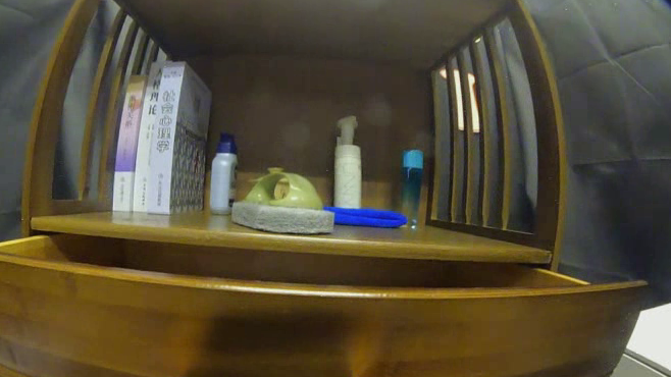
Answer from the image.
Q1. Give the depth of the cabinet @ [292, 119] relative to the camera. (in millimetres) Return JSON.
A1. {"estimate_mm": 624}

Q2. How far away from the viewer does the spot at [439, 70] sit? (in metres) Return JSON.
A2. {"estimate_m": 0.621}

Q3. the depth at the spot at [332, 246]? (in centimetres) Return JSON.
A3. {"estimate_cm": 26.2}

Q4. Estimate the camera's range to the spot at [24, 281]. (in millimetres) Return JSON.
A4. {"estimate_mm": 105}

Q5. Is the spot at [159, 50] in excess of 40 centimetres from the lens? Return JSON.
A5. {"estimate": true}

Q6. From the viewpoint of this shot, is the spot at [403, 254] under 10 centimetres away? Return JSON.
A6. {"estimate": false}

